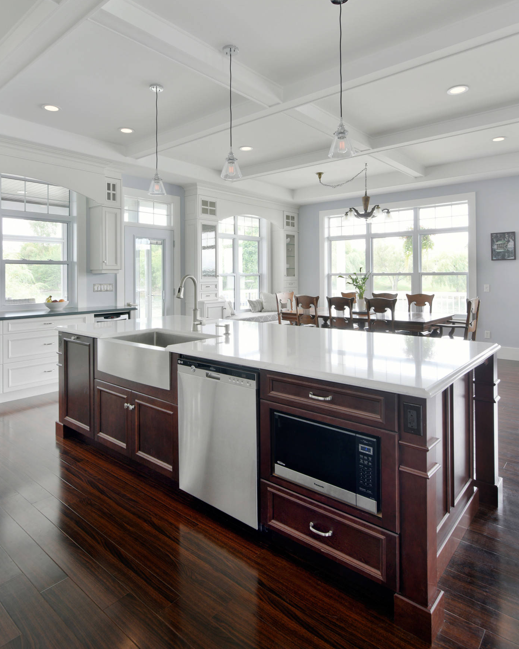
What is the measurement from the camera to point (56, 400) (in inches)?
179

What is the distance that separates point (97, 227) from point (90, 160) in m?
0.82

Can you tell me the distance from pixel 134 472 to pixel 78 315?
9.08ft

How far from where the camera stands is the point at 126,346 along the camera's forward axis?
8.60ft

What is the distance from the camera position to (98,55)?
10.5ft

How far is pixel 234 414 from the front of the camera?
202 cm

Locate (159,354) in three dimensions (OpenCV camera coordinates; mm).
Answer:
(-572, 171, 2405)

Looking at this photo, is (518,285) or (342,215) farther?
(342,215)

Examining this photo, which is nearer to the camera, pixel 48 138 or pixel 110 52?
pixel 110 52

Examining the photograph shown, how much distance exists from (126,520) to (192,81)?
11.2 ft

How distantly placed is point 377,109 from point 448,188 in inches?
124

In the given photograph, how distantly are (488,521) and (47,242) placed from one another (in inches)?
212

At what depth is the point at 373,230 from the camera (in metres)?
7.88

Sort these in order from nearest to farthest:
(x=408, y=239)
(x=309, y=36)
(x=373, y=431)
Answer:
(x=373, y=431) < (x=309, y=36) < (x=408, y=239)

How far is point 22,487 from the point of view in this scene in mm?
2532

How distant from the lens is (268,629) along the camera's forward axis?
4.86ft

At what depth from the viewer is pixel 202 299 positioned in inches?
268

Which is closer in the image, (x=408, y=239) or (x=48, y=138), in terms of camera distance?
(x=48, y=138)

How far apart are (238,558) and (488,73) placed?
4.12 meters

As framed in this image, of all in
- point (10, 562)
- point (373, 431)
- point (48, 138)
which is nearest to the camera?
point (373, 431)

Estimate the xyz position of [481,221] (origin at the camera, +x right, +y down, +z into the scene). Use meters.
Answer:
(3.47, -1.62, 6.57)

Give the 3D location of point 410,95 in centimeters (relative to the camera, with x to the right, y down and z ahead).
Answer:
(142, -217, 397)

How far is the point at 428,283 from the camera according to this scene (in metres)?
7.27
